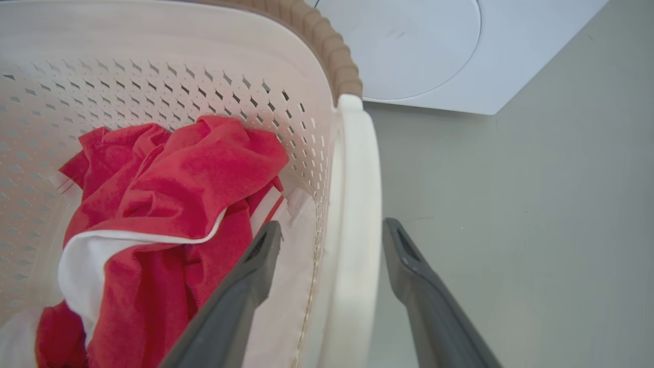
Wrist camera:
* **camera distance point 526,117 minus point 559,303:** 44 mm
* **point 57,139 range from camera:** 190 mm
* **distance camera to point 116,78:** 152 mm
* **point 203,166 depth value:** 137 mm
